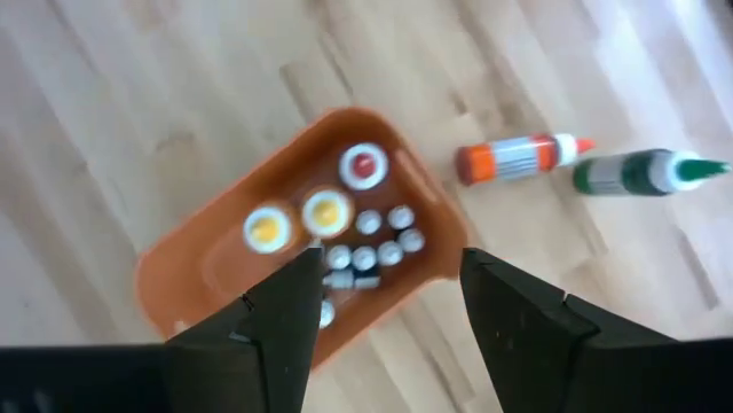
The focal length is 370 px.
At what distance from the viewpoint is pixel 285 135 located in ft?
1.05

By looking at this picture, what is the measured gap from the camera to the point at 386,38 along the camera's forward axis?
326 millimetres

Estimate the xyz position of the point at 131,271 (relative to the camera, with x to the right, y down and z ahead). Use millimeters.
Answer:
(-197, 56, 311)

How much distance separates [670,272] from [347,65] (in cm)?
35.7

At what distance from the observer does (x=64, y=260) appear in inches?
12.08

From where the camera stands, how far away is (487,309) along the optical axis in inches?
3.70

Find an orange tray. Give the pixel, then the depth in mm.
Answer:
(229,288), 316 mm

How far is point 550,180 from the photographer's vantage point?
339mm

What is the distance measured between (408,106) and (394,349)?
0.705 ft

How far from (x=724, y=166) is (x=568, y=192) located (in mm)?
119

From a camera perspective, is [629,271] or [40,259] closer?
[40,259]

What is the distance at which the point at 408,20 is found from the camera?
0.33 meters

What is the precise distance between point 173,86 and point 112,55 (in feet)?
0.18

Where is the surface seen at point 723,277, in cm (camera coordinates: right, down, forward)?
(34.2, 6.8, 35.2)

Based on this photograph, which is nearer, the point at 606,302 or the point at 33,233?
the point at 33,233

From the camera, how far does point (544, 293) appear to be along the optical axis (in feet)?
0.26

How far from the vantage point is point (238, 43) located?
31.6cm

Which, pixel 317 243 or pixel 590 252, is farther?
pixel 590 252
